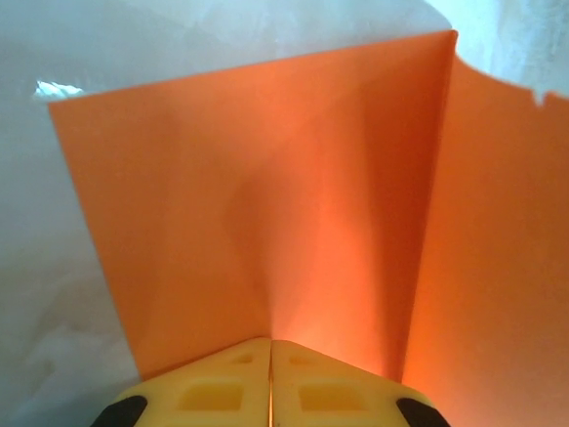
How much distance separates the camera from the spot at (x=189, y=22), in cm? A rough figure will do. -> About 5 cm.
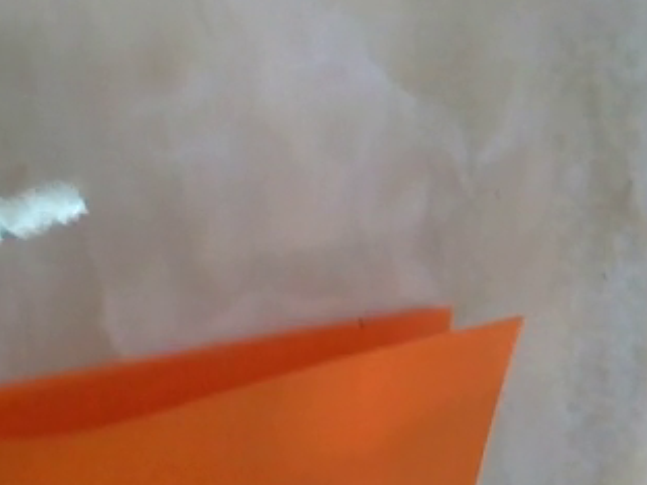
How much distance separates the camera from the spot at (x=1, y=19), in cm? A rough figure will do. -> About 8 cm.
